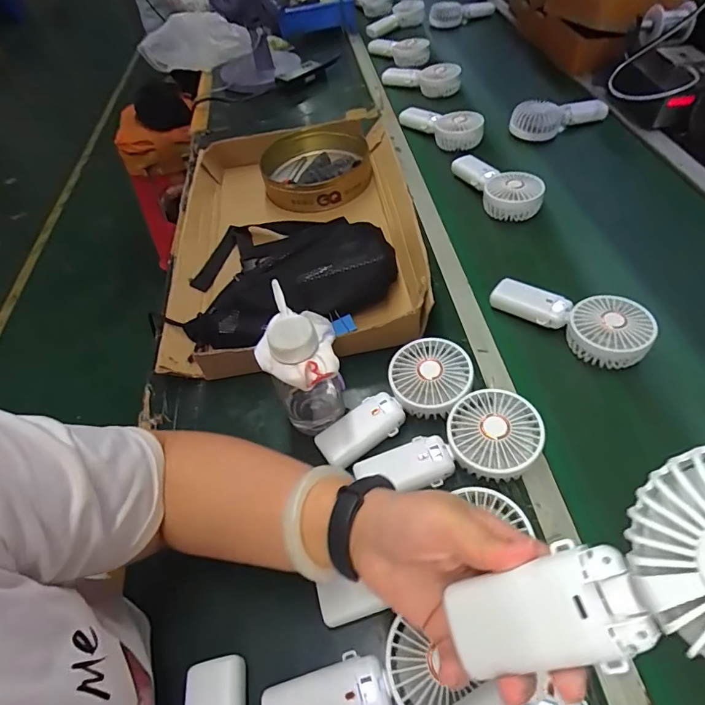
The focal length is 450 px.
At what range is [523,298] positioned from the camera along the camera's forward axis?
56.1cm

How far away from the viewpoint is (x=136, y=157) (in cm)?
125.6

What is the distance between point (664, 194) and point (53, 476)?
944mm

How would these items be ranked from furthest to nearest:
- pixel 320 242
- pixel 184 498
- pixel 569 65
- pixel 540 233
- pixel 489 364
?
pixel 569 65 > pixel 540 233 > pixel 320 242 > pixel 489 364 > pixel 184 498

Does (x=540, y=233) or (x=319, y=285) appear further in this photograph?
(x=540, y=233)

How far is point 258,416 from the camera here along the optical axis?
0.51 meters

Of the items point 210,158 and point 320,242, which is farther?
point 210,158

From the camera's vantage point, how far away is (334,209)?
2.404 ft

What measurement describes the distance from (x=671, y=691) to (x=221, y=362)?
515 mm

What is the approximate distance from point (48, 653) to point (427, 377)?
363 millimetres

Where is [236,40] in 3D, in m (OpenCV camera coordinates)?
(-0.270, -0.726, 1.039)

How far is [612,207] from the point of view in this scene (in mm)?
805

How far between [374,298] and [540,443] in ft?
0.86

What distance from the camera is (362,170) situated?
726 millimetres

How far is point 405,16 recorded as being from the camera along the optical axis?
47.71 inches

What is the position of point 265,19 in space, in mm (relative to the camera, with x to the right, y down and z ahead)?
(-193, -741, 992)

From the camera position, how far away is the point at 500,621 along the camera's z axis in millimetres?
218

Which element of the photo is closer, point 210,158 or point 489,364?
point 489,364

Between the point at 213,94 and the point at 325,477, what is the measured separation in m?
0.96

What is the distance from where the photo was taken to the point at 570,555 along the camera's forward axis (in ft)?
0.68

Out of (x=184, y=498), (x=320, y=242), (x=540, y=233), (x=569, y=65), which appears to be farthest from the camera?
(x=569, y=65)

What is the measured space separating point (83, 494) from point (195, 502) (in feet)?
0.28

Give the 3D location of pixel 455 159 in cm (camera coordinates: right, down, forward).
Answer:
(17.9, -33.5, 77.6)
